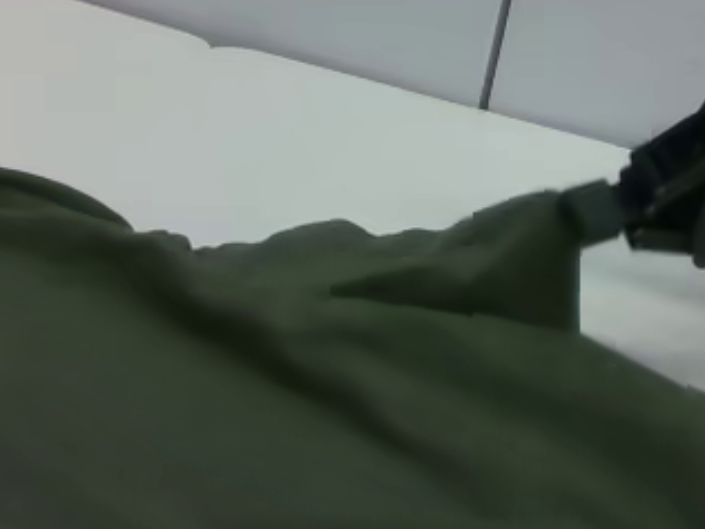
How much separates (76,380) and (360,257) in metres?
0.162

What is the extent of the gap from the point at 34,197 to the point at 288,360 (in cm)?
16.1

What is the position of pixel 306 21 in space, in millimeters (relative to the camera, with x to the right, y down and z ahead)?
(-29, -153, 846)

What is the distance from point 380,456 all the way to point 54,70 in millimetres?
396

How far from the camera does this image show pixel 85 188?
0.614 metres

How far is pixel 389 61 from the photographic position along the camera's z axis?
0.836 metres

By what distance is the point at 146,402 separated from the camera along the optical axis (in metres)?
0.455

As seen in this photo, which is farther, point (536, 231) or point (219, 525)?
point (536, 231)

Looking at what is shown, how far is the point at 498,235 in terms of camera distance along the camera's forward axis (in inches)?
21.06

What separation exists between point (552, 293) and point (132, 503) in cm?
20.0

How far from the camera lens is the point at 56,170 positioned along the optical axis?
62.6 cm

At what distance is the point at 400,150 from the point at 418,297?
21.1 cm

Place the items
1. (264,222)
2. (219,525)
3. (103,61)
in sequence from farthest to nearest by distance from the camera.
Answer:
(103,61) > (264,222) > (219,525)

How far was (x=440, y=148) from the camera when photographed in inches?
29.48

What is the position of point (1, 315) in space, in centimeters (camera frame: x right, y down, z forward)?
(-12.7, 1.9, 49.1)

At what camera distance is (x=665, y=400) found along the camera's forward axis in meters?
0.504

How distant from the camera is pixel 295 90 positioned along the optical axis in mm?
804

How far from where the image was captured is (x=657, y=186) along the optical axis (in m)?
0.516

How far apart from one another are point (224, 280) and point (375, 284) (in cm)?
6.2

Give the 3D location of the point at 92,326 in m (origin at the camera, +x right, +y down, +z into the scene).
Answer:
(-0.094, 0.023, 0.493)

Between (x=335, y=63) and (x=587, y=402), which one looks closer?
(x=587, y=402)

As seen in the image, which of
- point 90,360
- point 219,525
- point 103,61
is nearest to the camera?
point 219,525

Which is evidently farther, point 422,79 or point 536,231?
point 422,79
